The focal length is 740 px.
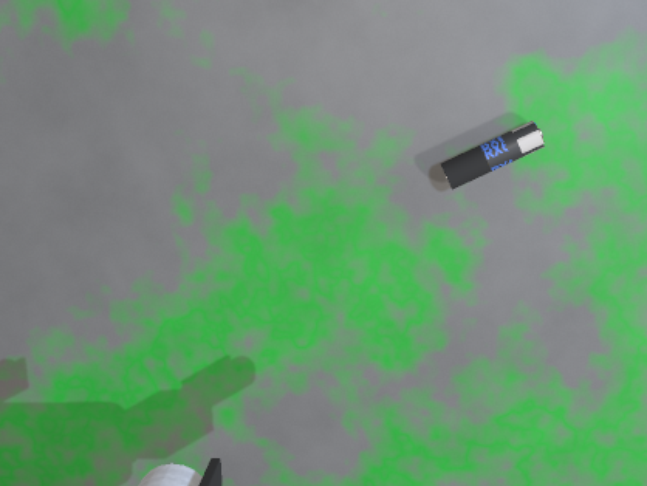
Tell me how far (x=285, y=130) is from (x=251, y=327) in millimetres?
107

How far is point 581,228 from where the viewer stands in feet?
1.21

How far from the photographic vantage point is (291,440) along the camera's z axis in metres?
0.41

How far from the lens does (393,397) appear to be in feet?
1.31

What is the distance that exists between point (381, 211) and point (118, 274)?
5.61 inches

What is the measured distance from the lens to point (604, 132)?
35.5 centimetres

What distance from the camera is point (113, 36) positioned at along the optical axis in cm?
36.9

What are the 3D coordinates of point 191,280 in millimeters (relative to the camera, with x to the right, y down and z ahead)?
(-69, 20, 396)

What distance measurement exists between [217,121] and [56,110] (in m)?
0.08

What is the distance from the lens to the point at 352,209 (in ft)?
1.24

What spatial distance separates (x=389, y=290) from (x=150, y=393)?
0.14 meters

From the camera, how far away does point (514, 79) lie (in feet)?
1.16

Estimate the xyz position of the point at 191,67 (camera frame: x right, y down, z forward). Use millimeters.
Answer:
(-65, -87, 369)

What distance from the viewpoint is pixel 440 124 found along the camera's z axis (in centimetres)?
36.3

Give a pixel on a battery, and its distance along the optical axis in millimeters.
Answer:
(492, 154), 350 millimeters
